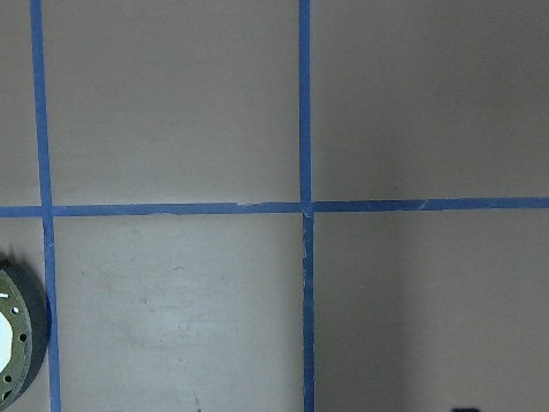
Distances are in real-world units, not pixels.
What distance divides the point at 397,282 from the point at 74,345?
30.6 centimetres

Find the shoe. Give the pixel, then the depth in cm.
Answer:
(16, 337), 46.2 cm

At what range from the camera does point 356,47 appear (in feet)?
1.58

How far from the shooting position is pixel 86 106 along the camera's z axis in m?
0.48

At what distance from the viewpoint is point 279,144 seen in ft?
1.58

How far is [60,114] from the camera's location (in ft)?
1.57

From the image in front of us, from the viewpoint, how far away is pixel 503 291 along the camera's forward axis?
19.45 inches

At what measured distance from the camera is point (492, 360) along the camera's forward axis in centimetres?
49.7

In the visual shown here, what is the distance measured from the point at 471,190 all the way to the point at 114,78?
33.4cm

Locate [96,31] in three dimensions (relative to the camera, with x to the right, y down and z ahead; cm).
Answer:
(-15.9, -15.6, 47.5)

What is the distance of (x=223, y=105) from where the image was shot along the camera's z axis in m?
0.48

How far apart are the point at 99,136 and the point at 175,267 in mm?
138

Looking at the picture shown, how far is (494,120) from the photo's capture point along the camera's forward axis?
0.49 meters

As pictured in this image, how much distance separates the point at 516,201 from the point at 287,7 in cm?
26.7

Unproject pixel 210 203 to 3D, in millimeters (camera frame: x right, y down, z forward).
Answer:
(-59, -3, 484)
